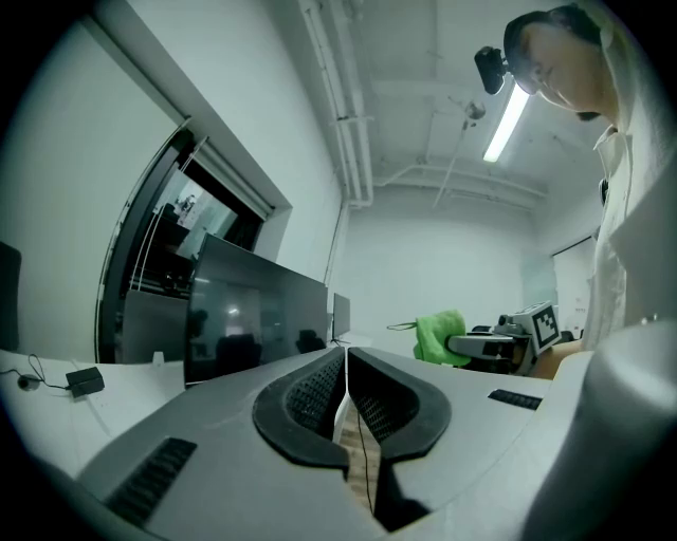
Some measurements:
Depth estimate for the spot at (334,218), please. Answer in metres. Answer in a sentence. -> From the viewpoint of this photo, the spot at (334,218) is 2.23 m away.
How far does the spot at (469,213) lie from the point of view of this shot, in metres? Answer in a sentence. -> The range from the camera to the spot at (469,213) is 2.38 m.
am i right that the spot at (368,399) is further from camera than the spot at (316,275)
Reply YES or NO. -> NO.
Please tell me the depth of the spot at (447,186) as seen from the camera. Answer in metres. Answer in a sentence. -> The camera sees the spot at (447,186) at a depth of 2.26 m.
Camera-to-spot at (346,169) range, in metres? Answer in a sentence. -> Looking through the camera, the spot at (346,169) is about 1.90 m away.
